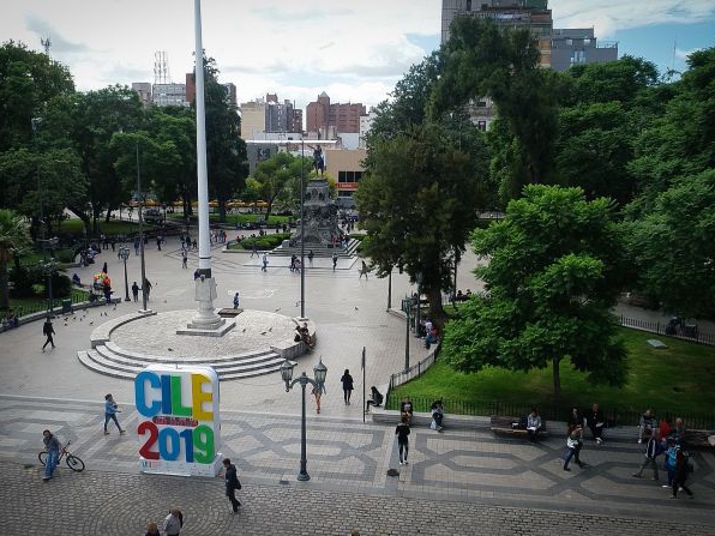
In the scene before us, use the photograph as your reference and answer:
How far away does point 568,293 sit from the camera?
18.6 m

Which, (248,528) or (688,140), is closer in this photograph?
(248,528)

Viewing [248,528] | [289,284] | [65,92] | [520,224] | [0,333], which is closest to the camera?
[248,528]

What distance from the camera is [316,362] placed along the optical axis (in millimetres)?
25566

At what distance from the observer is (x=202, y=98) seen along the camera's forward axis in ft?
80.2

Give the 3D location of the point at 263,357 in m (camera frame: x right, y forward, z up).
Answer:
(-3.74, 25.10, -3.57)

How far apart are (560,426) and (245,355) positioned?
11954 millimetres

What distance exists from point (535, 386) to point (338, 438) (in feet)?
26.3

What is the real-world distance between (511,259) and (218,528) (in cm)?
1146

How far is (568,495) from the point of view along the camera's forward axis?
614 inches

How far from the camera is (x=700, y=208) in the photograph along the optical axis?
1840cm

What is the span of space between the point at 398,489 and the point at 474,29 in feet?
92.2

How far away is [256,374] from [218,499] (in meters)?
8.91

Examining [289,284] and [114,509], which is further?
[289,284]

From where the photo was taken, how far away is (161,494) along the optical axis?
1527 centimetres

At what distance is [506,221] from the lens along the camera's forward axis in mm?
20682

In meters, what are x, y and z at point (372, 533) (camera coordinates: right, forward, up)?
(0.32, 13.79, -5.74)

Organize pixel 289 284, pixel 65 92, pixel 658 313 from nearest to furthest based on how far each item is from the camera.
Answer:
pixel 658 313
pixel 289 284
pixel 65 92

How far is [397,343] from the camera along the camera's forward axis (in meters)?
28.7

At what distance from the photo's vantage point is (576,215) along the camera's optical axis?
19669mm

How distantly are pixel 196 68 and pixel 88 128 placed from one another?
126ft

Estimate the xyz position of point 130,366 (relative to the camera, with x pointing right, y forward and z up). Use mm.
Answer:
(-8722, 24114, -3772)

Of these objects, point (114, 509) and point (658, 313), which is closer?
point (114, 509)
